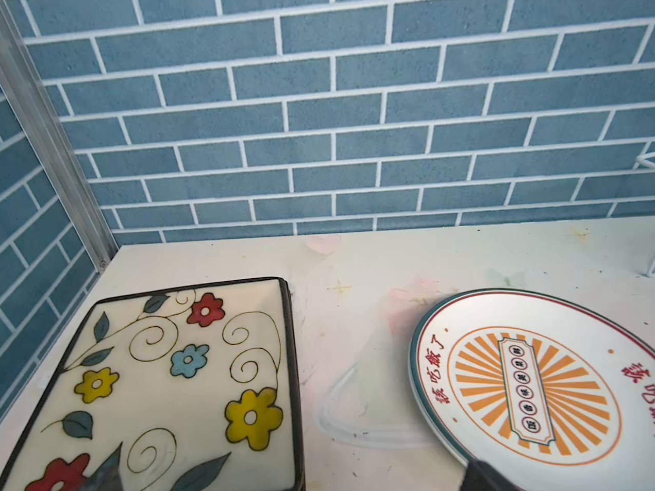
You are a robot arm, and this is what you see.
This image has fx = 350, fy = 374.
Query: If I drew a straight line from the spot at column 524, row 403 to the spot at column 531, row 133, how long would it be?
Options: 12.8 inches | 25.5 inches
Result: 12.8 inches
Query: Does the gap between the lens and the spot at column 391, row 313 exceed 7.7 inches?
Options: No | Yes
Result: Yes
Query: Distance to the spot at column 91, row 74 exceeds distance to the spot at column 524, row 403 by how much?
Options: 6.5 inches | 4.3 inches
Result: 4.3 inches
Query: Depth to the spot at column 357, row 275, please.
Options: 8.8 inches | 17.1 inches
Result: 17.1 inches
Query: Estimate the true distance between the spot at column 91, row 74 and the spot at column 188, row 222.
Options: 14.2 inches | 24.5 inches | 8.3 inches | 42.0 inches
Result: 8.3 inches
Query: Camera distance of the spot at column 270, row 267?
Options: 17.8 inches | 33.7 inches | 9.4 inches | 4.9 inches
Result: 17.8 inches
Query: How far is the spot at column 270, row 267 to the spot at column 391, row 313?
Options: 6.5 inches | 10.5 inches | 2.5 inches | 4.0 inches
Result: 6.5 inches
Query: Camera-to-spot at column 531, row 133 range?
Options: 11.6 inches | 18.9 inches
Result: 18.9 inches
